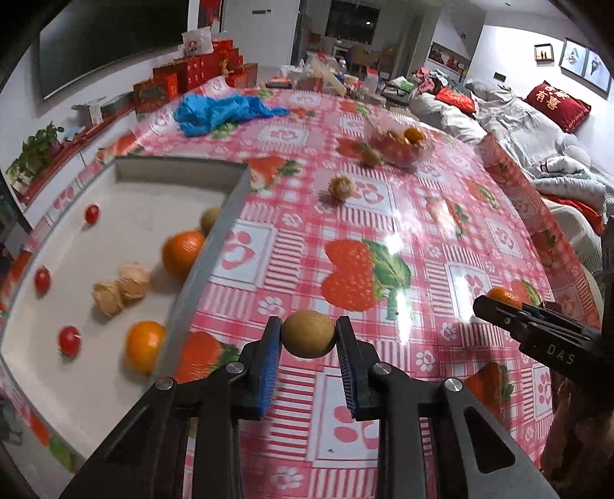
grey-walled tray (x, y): column 199, row 268
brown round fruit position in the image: column 308, row 334
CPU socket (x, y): no CPU socket in this image
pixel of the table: column 383, row 215
